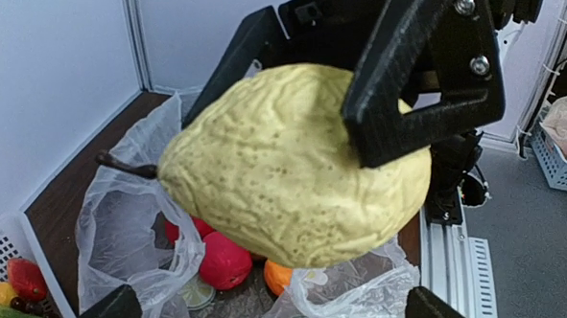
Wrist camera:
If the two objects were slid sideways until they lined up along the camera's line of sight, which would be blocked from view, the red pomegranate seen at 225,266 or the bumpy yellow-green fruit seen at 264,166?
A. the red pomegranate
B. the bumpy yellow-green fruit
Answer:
A
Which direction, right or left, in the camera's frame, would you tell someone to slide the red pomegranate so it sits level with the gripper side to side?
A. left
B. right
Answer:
B
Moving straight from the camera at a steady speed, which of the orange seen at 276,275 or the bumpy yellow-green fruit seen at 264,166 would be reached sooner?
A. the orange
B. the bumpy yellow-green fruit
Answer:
B
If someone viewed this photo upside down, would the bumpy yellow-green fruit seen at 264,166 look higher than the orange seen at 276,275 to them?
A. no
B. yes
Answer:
A
